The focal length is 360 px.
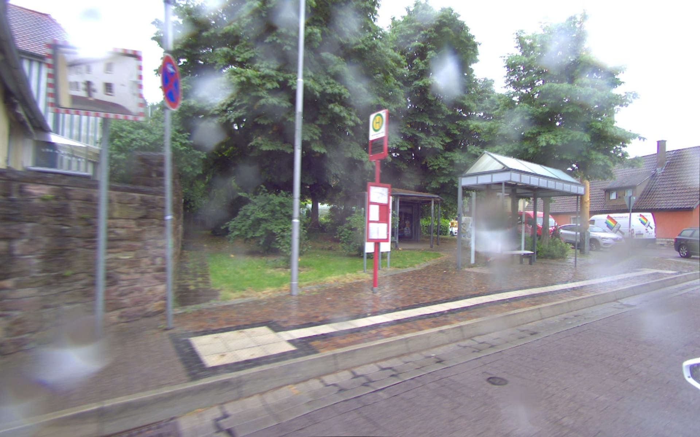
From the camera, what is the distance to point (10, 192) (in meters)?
3.49

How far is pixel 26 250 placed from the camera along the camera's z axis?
3597mm

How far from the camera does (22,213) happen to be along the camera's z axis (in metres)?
3.55

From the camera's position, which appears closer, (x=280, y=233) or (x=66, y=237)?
(x=66, y=237)

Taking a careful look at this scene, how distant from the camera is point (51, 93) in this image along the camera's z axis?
368cm

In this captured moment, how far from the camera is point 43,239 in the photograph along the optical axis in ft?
12.2

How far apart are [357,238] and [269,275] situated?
15.6 feet

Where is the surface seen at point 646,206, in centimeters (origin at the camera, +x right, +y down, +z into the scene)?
(2407, -118, 2941)

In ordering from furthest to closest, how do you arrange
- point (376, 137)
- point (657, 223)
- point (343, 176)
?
point (657, 223), point (343, 176), point (376, 137)

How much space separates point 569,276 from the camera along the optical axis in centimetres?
880

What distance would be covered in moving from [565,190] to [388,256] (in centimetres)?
626

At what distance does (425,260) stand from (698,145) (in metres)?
32.2

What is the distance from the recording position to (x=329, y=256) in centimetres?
1117

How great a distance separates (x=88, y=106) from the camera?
12.6ft

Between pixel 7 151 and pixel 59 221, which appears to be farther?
pixel 7 151

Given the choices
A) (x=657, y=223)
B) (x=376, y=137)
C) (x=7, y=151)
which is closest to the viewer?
(x=376, y=137)

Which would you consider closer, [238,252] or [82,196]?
[82,196]

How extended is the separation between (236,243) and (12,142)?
256 inches

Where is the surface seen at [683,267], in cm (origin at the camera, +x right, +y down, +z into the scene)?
(1028, 139, 1117)

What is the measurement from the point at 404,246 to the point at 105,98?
12373 millimetres

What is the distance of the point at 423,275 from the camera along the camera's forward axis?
8.25 m

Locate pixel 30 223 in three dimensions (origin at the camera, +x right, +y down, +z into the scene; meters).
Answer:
(-3.25, 0.02, 3.62)

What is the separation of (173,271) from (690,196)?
34912mm
